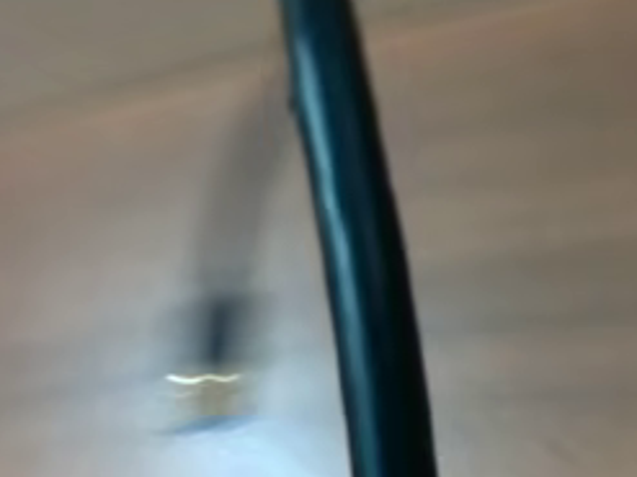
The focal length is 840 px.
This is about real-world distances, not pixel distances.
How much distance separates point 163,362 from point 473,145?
0.843 feet

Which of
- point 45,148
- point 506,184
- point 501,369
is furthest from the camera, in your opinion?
point 45,148

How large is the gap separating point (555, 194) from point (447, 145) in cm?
8.3

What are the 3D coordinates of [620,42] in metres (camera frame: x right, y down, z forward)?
(0.185, -0.120, 0.503)

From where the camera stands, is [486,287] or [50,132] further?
[50,132]

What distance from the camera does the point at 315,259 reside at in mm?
556

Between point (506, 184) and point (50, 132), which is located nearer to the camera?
point (506, 184)

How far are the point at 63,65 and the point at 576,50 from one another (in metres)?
0.387

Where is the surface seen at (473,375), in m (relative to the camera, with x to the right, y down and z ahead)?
(0.091, 0.079, 0.476)

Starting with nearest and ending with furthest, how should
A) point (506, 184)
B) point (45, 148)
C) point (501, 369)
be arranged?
point (501, 369) → point (506, 184) → point (45, 148)

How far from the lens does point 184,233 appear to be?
619mm

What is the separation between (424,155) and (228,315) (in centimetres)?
17.0

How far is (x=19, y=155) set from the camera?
2.412 feet

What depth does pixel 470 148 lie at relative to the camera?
528 mm

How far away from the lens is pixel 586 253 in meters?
0.468

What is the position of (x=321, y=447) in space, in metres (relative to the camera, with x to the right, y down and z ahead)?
(0.003, 0.128, 0.508)

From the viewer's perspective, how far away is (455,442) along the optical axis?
18.40 inches

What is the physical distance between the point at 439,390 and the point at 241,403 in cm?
13.7

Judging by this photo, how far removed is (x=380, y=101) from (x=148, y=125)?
0.655ft

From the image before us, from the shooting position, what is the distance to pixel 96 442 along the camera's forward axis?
1.946ft

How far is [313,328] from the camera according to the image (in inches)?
21.23

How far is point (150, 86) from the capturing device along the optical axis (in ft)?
2.247

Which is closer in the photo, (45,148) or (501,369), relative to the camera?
(501,369)
